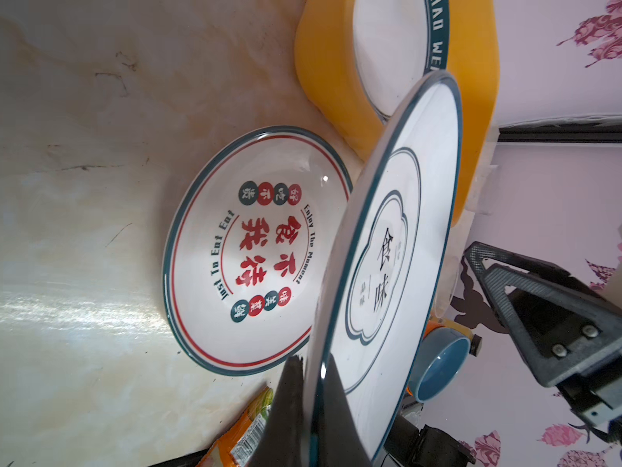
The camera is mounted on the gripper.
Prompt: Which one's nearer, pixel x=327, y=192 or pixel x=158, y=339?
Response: pixel x=158, y=339

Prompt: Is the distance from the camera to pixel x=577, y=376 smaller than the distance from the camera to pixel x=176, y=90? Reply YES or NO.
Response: NO

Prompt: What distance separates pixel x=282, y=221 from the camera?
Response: 236 mm

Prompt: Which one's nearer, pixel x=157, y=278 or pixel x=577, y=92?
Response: pixel x=157, y=278

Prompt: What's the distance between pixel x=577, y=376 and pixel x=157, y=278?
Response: 296 mm

